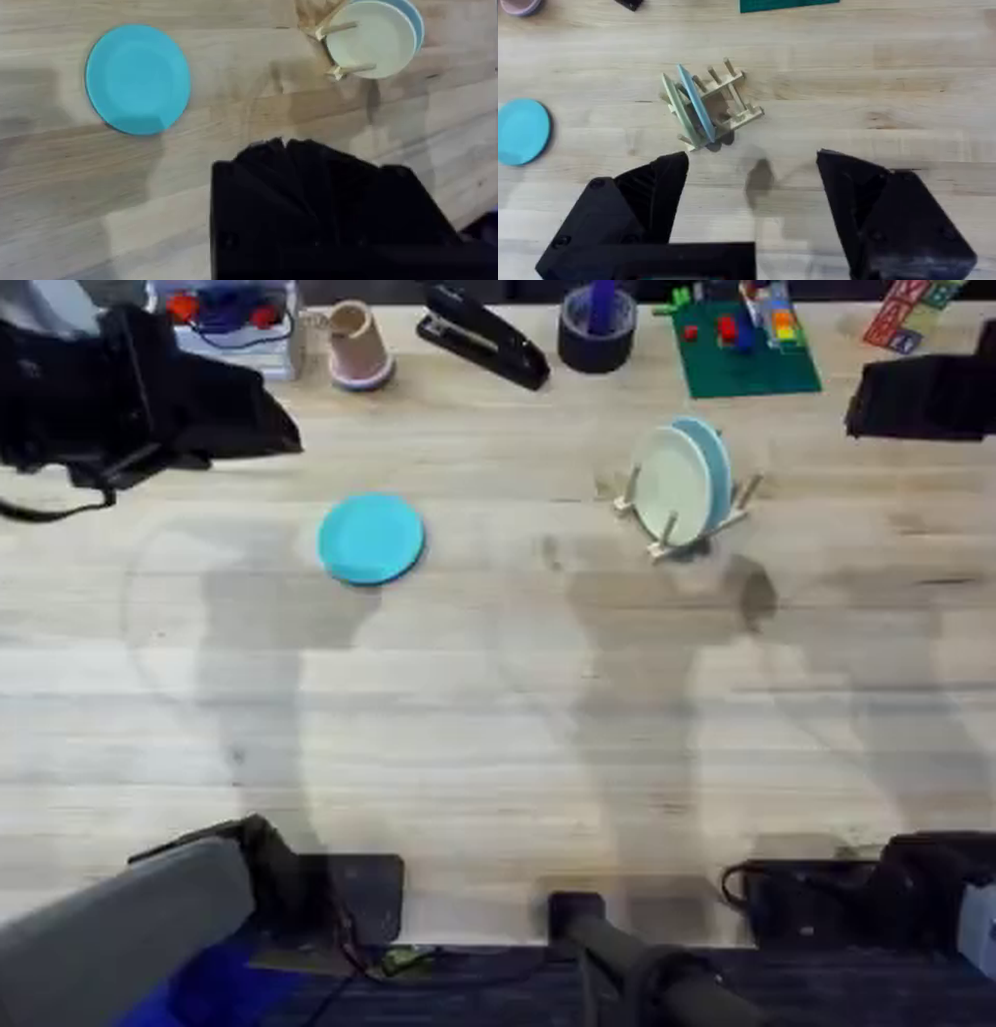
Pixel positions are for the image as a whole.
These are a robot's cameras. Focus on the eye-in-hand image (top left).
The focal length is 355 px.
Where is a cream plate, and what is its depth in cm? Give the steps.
Pixel: (373, 34)
Endpoints: (371, 1), (371, 77)
Size in the image = 77 - 1 = 76 px
Physical size ~ 10.8 cm
Depth = focal length * physical size / size in the image = 355 * 10.8 / 76 = 50.4 cm
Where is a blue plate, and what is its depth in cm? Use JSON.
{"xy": [409, 13], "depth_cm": 45.2}
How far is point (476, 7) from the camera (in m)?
0.803
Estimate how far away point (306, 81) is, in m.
0.512
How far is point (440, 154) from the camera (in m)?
0.723
